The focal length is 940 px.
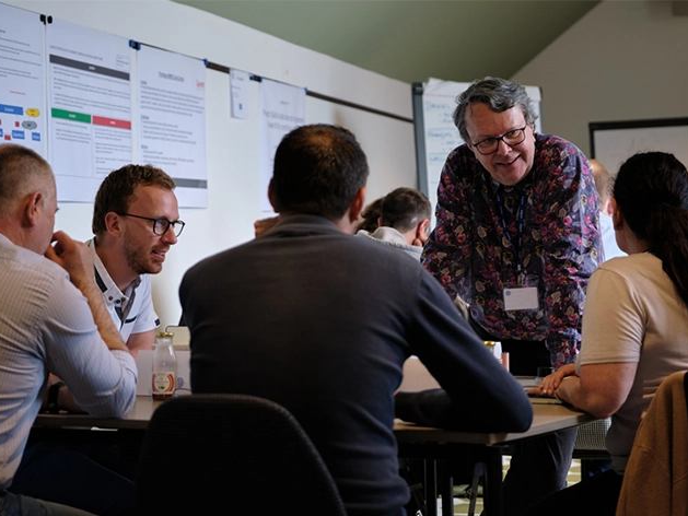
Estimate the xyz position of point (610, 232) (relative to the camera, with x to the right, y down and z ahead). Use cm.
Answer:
(129, -12, 456)

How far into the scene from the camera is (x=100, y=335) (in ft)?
6.74

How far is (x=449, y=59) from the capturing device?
6.89 metres

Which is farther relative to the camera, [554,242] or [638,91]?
[638,91]

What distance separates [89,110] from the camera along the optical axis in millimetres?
4026

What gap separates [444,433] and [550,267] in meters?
1.00

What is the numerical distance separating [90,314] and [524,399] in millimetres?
877

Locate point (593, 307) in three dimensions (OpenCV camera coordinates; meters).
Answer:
(0.54, 0.11, 2.02)

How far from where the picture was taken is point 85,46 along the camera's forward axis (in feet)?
13.1

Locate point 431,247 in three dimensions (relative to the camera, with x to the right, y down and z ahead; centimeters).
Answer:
(27, -3, 294)

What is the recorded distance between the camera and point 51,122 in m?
3.84

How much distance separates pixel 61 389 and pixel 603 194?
11.3ft

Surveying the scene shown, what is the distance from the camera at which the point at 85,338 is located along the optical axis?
6.19ft

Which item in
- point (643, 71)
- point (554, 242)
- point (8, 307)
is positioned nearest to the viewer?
point (8, 307)

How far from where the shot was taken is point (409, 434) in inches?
70.2

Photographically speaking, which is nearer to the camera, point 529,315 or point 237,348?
point 237,348

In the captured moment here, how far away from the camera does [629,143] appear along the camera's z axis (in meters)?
7.84

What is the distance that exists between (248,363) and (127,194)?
1.50 meters

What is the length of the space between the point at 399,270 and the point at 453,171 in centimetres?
144

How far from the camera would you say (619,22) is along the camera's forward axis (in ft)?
25.6

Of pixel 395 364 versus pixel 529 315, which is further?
pixel 529 315

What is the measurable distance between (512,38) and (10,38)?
4.69 m

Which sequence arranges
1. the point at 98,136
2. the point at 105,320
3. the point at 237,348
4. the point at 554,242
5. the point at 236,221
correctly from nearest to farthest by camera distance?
1. the point at 237,348
2. the point at 105,320
3. the point at 554,242
4. the point at 98,136
5. the point at 236,221
